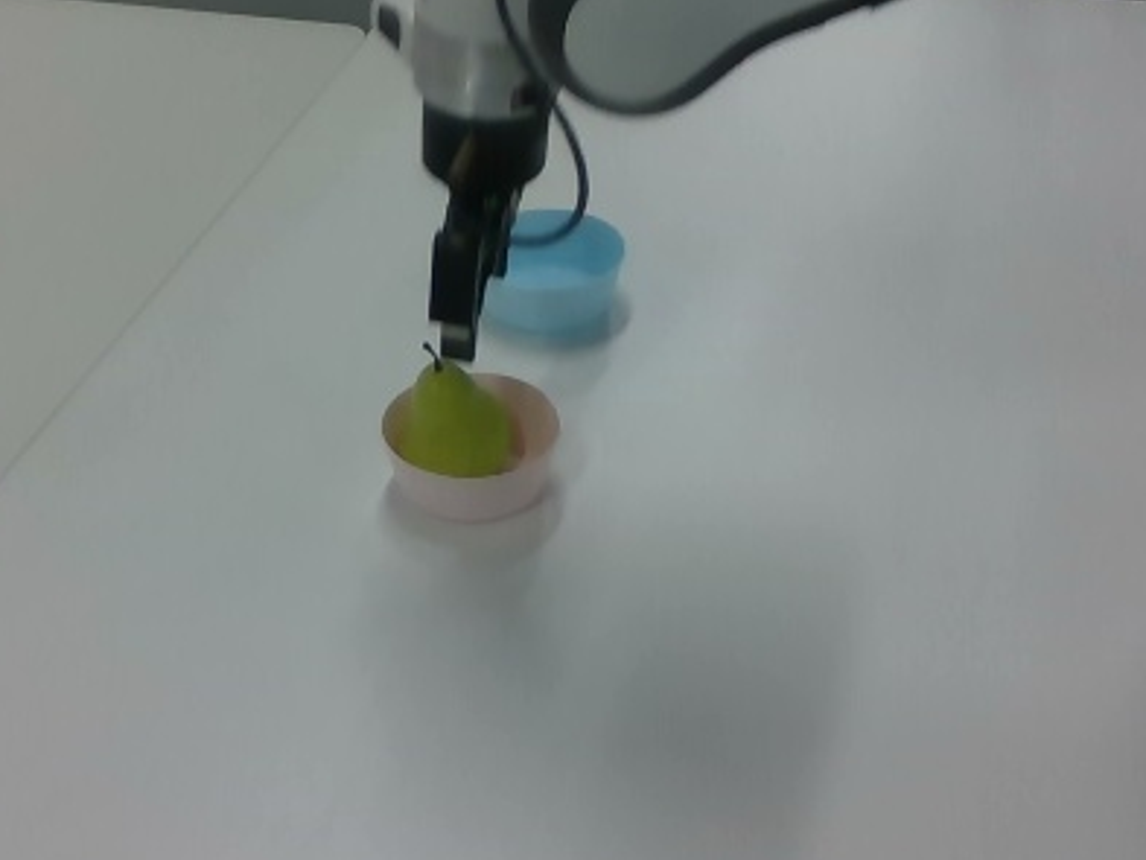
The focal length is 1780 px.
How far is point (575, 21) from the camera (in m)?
0.844
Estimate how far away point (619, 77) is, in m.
0.852
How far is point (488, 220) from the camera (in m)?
1.045
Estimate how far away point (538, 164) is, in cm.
103.1
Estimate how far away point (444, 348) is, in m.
1.084
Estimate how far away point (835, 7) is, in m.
0.825
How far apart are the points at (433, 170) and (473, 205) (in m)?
0.032
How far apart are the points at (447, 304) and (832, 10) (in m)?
0.303
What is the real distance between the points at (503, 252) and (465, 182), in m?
0.132
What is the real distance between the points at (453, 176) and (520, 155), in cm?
4.0
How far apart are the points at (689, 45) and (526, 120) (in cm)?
17.9
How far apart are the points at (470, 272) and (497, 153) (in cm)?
7.0
